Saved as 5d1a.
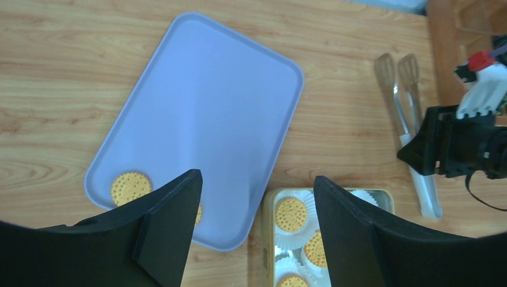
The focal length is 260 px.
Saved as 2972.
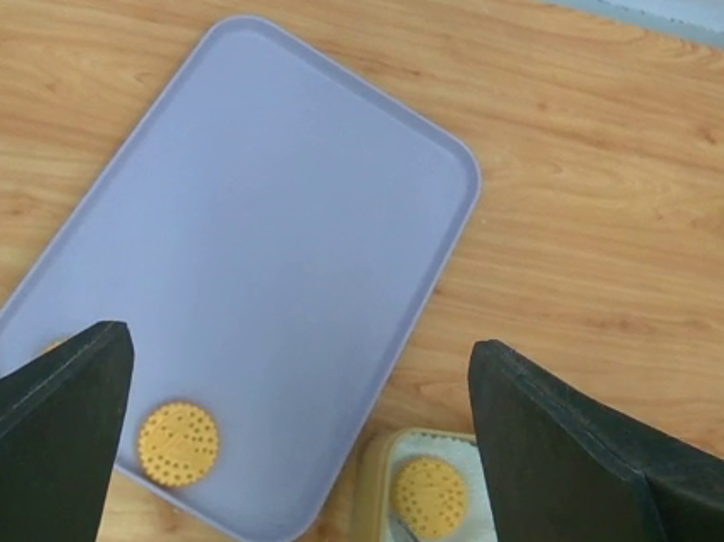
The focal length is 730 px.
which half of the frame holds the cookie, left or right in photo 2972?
left
